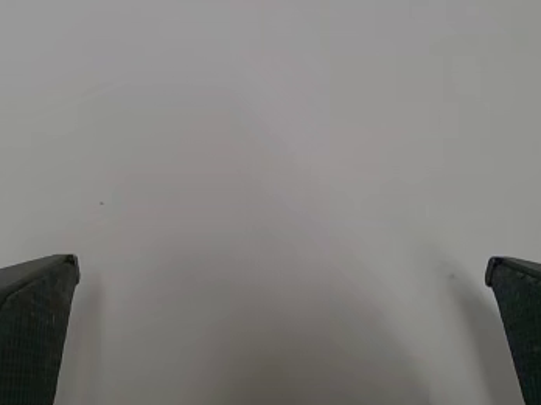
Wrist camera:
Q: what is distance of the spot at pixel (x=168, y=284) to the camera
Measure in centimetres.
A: I'd say 11.9 cm.
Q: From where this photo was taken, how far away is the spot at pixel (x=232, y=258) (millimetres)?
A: The depth is 125 mm.
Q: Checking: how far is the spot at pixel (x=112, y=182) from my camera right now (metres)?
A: About 0.136 m from the camera.
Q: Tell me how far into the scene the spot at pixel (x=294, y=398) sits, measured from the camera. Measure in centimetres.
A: 10.5 cm.
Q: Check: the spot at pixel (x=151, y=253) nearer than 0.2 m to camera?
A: Yep.
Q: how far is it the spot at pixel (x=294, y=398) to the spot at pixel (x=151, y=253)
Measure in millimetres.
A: 41 mm or so.
